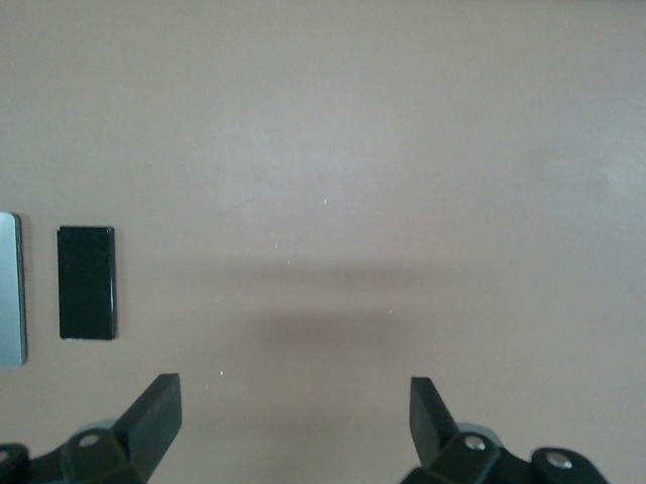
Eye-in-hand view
depth from camera for the surface at 437,305
56.0 centimetres

i need the depth for the surface at 336,385
56.4 centimetres

From the surface at 246,443, how far is the surface at 336,385?
15.7 centimetres

